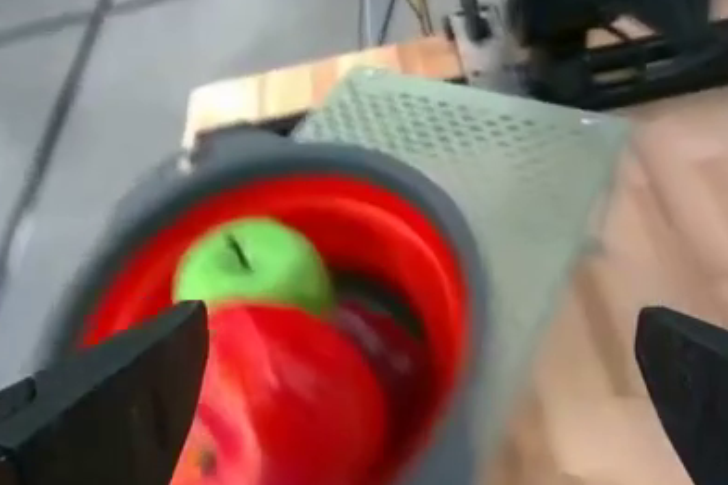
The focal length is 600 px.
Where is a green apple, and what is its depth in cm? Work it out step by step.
Pixel: (251, 261)
Endpoints: (184, 256), (326, 270)
Apparent size = √((326 − 184)² + (270 − 256)²) = 143 px
Actual size ≈ 7.1 cm
Depth = focal length × actual size ÷ apparent size = 600 × 7.1 ÷ 143 = 29.8 cm
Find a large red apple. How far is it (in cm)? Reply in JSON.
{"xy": [284, 443], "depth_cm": 19.9}
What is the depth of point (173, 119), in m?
2.17
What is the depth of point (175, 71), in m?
2.36
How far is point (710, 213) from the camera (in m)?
0.48
